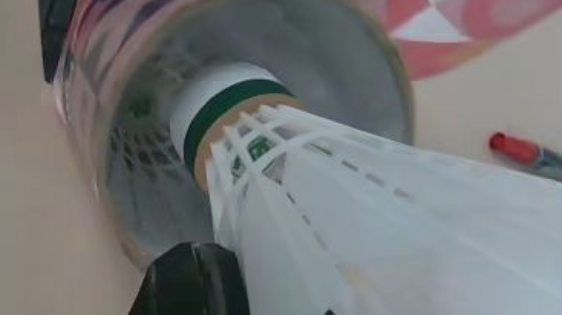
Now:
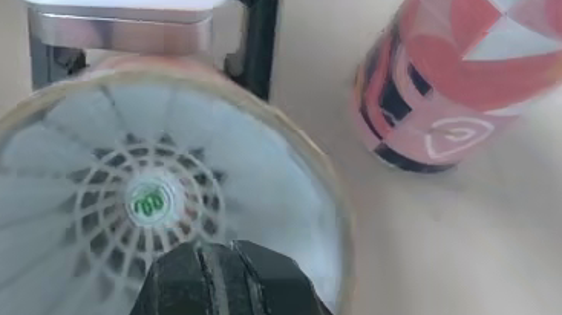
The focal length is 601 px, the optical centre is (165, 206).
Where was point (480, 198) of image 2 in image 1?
hidden
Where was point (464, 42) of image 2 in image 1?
[395, 20]
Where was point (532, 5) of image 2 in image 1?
[454, 1]
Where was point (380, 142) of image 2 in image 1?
hidden
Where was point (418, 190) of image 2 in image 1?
hidden
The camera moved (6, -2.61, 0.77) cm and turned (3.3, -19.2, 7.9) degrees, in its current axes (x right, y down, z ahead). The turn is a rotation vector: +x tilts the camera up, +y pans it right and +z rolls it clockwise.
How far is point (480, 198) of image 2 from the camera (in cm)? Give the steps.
Match in image 1: hidden, so can't triangulate
Depth by eye ≈ 26.5 cm
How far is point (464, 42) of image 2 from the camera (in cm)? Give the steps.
Match in image 1: (395, 20)
Lens distortion: small
Corrected for the turn = (395, 20) rotated by (-3.3, 19.2, -7.9) degrees = (629, -28)
Shift in x = 629 - 464 = 165 px
Pixels from centre = 629 - 165 = 464 px
Depth = (focal length × move right - pixels from centre × move ahead) / shift = (601 × 6 - 464 × 0.77) / 165 = (3606 - 357.28) / 165 = 3248.72 / 165 = 19.7 cm
